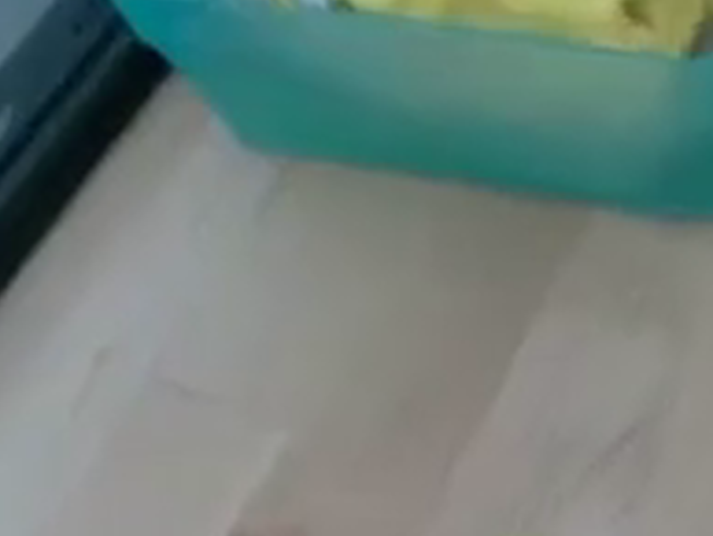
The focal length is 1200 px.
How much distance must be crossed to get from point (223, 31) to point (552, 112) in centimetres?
9.2

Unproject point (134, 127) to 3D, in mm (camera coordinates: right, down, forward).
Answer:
(-68, -44, 406)

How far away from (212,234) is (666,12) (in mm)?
149

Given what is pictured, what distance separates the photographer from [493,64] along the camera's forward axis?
29.9cm

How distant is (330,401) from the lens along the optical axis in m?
0.319

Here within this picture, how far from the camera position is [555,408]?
11.61 inches

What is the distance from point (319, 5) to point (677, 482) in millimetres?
148

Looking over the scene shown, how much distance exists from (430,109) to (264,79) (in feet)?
0.166

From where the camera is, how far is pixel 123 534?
12.41 inches

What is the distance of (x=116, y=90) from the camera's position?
1.318ft

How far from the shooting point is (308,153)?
0.369m

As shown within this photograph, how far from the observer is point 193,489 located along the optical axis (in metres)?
0.316

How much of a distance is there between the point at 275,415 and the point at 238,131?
3.87 inches

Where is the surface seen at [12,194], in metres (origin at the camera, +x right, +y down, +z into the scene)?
(-0.099, -0.020, 0.378)

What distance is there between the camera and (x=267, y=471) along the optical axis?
1.026ft

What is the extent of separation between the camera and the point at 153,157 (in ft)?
1.296

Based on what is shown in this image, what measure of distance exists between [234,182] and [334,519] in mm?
122

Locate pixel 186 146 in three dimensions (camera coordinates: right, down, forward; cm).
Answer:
(-5.1, -3.7, 39.3)
